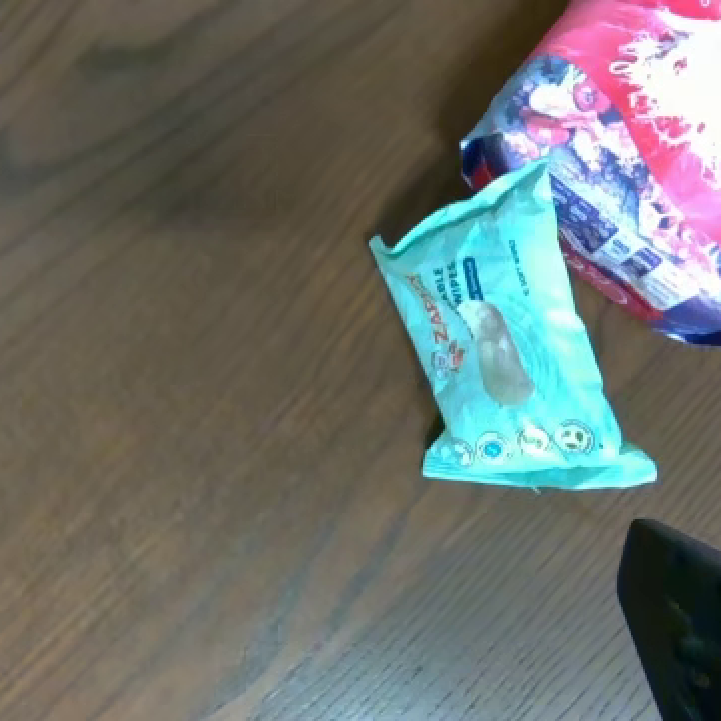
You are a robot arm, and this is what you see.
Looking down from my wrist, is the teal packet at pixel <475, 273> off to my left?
No
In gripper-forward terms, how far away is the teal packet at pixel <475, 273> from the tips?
0.170 meters
